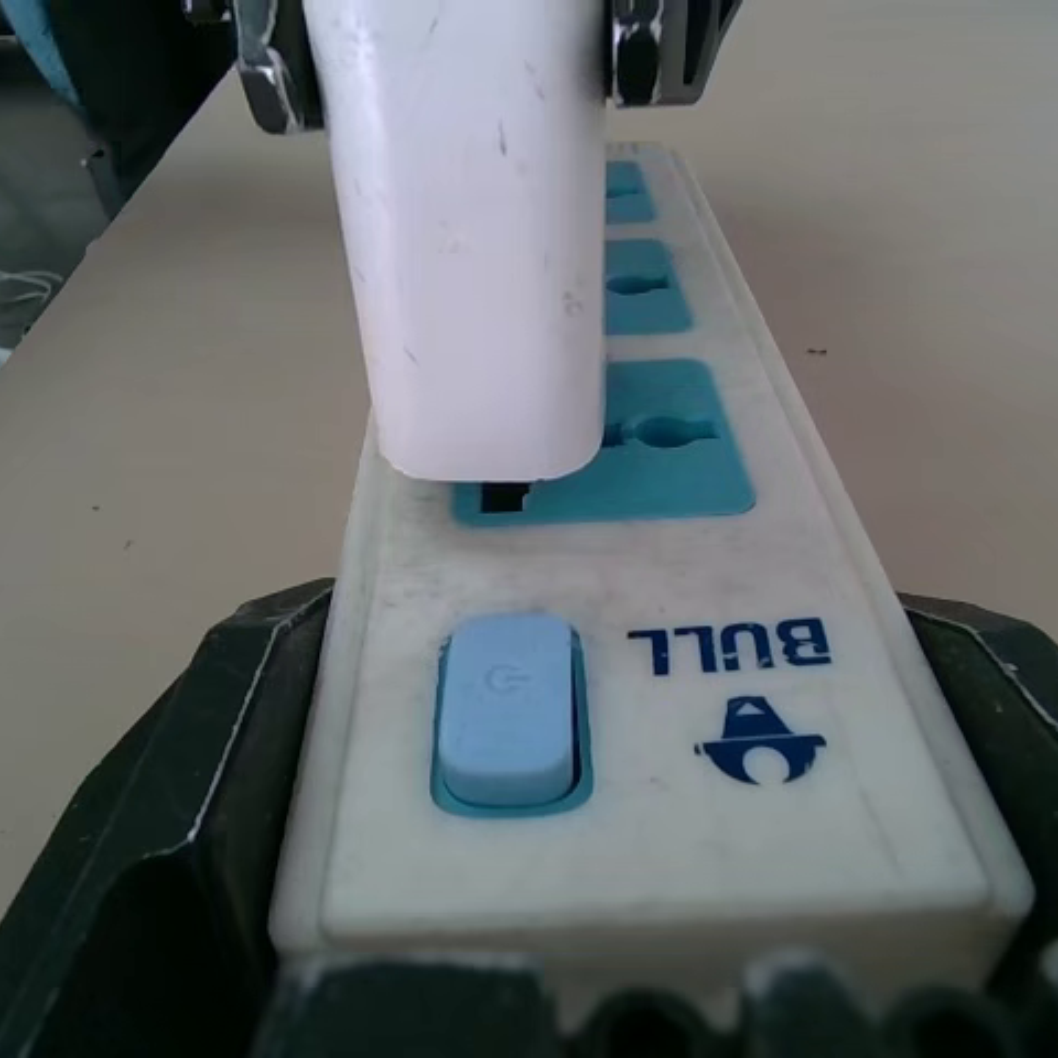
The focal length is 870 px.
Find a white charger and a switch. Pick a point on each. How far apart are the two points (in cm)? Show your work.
White charger: at (470, 245), depth ≈ 6.9 cm
Switch: at (501, 706), depth ≈ 7.0 cm
Gap across the image ≈ 3.7 cm
Depth gap = 7.0 − 6.9 = 0.1 cm
Distance = √(gap across the image² + depth gap²) = √(3.7² + 0.1²) = 3.7 cm
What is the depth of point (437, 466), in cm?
8.2
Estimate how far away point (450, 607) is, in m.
0.081
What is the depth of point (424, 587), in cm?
8.3
